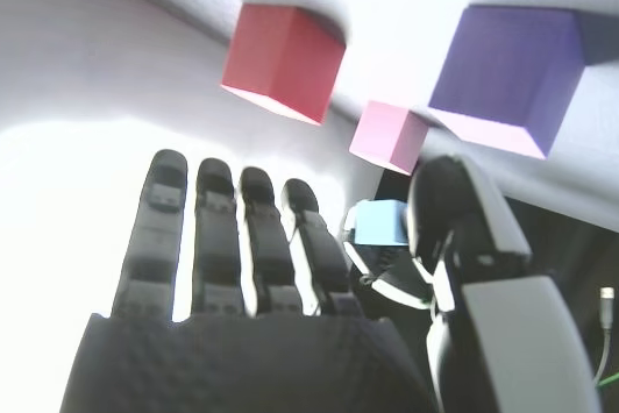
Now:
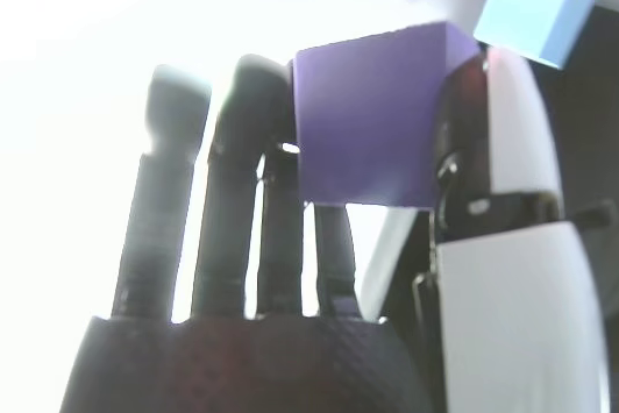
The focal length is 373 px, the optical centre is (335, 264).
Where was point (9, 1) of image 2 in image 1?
[80, 145]
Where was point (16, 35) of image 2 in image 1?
[78, 161]
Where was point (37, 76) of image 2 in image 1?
[82, 182]
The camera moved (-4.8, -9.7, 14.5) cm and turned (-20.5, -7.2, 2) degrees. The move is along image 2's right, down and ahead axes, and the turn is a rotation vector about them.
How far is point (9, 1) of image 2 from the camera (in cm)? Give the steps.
Same point in image 1: (80, 145)
Lens distortion: too large to triangulate
Estimated depth ≈ 17.3 cm
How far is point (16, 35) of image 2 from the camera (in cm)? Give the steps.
Same point in image 1: (78, 161)
Lens distortion: too large to triangulate
Estimated depth ≈ 18.2 cm
